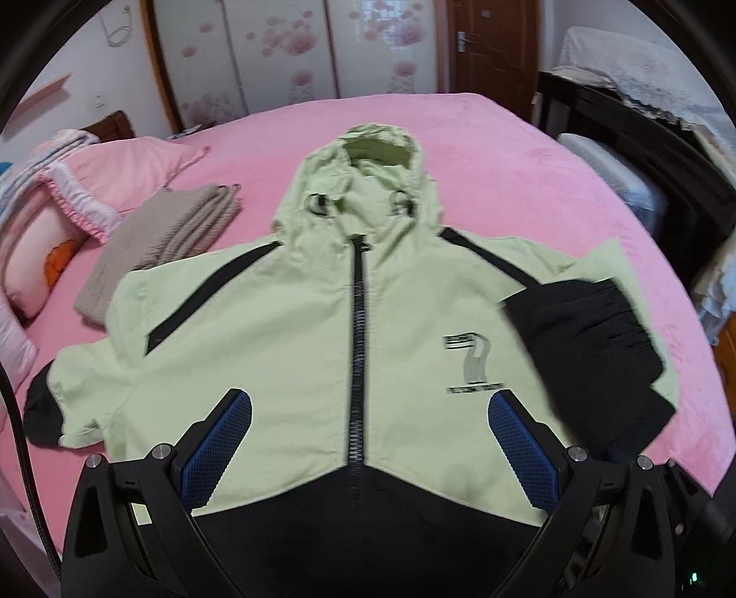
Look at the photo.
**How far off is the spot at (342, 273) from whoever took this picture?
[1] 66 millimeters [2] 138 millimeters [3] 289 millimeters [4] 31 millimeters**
3

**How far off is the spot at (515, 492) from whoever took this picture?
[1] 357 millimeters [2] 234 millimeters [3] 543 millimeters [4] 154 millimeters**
4

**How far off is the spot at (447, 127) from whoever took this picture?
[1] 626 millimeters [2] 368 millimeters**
1

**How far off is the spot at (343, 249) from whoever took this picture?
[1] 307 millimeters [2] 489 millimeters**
1

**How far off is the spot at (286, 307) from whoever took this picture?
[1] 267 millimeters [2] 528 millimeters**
1

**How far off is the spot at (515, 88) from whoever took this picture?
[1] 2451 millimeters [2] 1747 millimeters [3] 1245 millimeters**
2

